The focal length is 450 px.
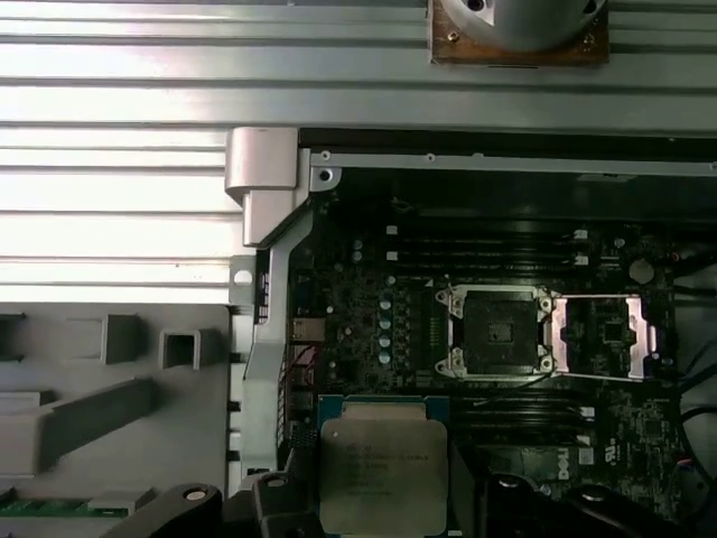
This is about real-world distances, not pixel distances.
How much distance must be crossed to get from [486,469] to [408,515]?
1.65 inches

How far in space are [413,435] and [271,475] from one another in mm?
55

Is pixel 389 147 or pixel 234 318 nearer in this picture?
pixel 389 147

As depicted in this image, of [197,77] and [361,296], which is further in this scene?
[197,77]

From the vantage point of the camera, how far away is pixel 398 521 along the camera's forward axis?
0.148 meters

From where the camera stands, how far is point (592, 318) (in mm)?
354

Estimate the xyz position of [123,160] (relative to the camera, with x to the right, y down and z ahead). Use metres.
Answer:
(-0.203, -0.099, 0.386)

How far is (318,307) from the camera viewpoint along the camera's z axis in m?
0.352

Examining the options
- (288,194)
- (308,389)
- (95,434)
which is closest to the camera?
(288,194)

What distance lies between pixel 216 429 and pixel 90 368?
0.116 metres

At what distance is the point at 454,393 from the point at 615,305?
0.488ft

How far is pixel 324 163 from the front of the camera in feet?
0.696

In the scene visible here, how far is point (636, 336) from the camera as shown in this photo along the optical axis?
30.9 centimetres

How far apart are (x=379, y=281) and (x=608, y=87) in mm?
274

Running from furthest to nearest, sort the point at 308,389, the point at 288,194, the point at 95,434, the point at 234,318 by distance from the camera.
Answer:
1. the point at 234,318
2. the point at 308,389
3. the point at 95,434
4. the point at 288,194

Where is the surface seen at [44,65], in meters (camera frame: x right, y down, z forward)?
(-0.279, -0.186, 0.393)

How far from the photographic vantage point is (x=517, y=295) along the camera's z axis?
0.354 metres

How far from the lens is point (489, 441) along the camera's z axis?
0.344 meters

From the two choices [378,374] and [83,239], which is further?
[83,239]

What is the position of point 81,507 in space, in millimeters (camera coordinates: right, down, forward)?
(-212, 180, 339)

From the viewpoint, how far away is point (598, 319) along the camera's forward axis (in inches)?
13.94

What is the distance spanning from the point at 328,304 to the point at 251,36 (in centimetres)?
25.3

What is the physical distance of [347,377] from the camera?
347 mm
